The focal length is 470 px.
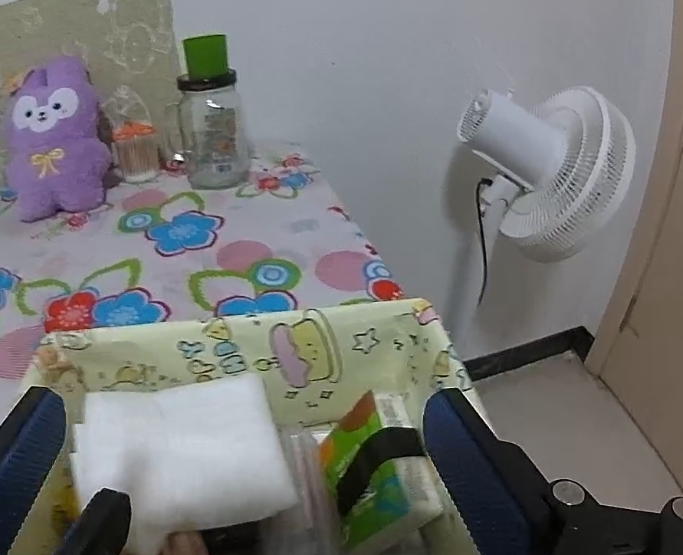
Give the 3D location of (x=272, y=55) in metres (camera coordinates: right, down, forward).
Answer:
(-0.090, -0.322, 0.628)

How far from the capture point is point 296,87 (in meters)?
0.665

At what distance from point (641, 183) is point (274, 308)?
1.076 m

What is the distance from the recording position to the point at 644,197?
3.325ft

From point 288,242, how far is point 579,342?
3.952ft

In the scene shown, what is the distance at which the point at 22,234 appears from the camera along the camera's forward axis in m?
0.470

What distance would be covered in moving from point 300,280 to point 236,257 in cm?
7.3

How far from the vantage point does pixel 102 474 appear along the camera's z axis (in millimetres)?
157

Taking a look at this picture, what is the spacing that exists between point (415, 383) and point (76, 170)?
478mm

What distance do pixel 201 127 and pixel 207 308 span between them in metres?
0.250

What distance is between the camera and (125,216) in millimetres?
506

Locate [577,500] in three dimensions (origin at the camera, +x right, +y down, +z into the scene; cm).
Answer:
(4.6, 4.1, 7.4)

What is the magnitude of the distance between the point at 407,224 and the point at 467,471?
79.4 centimetres

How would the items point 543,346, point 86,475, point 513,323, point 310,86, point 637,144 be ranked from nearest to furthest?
point 86,475 → point 310,86 → point 637,144 → point 513,323 → point 543,346

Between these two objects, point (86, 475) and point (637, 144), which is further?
point (637, 144)

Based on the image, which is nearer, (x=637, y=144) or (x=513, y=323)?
(x=637, y=144)

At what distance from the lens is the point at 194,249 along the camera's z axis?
0.449 metres

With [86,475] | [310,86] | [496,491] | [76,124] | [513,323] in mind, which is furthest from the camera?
[513,323]

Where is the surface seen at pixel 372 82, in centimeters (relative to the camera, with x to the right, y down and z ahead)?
(5.8, -30.4, 70.1)

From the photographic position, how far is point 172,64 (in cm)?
58.7

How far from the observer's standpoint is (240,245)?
45.7cm

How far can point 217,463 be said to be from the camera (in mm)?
178

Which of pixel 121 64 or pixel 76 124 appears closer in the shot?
pixel 76 124
